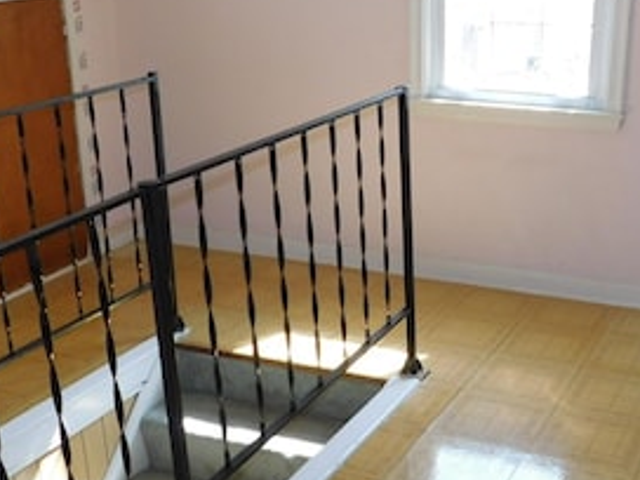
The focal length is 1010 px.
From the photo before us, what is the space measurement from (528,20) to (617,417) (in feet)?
5.93

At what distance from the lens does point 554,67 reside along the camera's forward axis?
4.31 m

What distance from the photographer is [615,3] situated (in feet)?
13.3

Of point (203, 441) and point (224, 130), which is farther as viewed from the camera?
point (224, 130)

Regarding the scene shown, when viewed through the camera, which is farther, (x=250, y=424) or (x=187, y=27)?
(x=187, y=27)

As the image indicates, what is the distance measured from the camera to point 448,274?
4.73m

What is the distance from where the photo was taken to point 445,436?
3.29 metres

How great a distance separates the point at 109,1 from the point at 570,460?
338 cm

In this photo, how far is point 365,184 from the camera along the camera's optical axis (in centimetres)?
475

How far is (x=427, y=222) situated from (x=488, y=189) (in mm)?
358

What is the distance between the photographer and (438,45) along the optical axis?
177 inches

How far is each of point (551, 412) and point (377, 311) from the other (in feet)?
3.77

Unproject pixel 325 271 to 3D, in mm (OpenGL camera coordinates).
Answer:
(32, -156, -4879)

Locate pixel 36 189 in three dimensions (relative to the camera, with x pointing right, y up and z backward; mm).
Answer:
(-1345, 235, -4929)

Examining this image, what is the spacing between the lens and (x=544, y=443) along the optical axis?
321 cm

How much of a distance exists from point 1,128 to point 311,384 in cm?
189

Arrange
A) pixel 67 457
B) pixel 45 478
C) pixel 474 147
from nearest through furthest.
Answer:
pixel 67 457 → pixel 45 478 → pixel 474 147

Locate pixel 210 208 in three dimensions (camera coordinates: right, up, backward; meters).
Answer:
(-0.56, 0.16, -5.32)

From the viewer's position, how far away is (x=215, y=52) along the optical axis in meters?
5.03

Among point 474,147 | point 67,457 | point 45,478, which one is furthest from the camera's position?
point 474,147

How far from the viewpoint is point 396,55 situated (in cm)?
456

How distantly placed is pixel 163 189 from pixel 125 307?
2.49 metres

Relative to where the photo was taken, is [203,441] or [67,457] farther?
[203,441]
